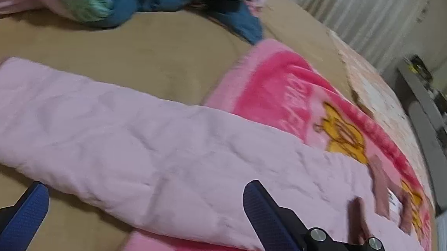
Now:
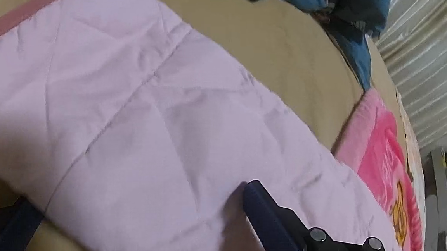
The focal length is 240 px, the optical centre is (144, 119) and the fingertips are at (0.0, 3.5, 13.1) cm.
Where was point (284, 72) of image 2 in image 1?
[145, 70]
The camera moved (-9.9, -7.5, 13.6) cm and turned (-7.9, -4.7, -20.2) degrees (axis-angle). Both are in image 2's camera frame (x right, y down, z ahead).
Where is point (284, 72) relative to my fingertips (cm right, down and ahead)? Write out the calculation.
Same point in image 1: (145, 70)
Lens distortion: too large to triangulate
Depth ≈ 23.8 cm
Right of the camera ≈ 16.1 cm
Down from the camera ≈ -5.4 cm
Offset = (right, down, depth) - fingertips = (16.1, -5.4, 23.8) - (0.0, 3.5, 13.1) = (16.1, -8.9, 10.7) cm
Between the fingers? no
